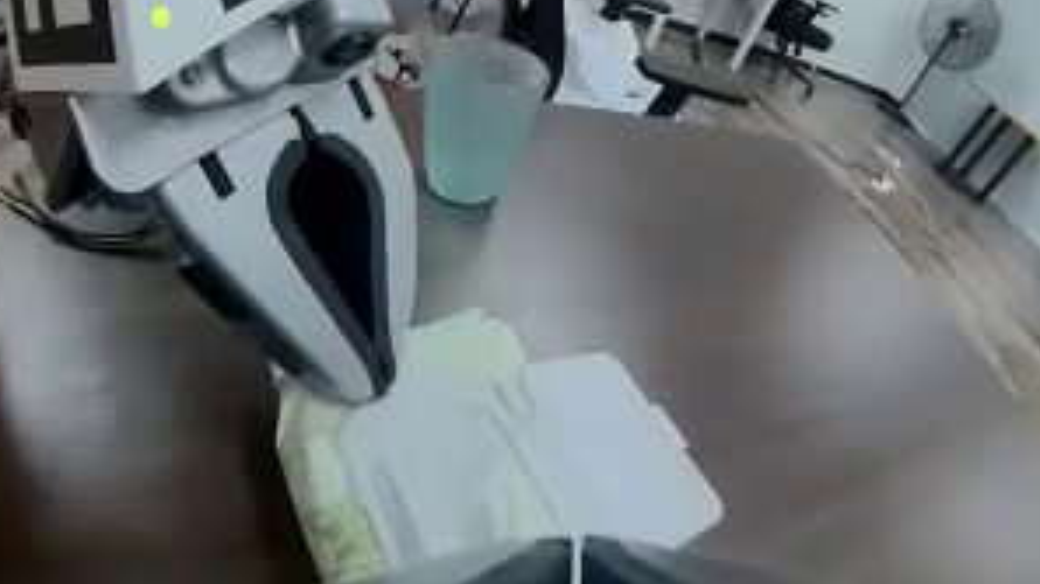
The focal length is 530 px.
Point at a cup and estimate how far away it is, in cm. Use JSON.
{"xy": [481, 89], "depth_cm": 30.9}
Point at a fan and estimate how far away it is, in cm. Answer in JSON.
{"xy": [957, 22], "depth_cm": 405.2}
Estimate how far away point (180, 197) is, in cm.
11.9
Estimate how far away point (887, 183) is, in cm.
308.1
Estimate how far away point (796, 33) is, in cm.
357.3
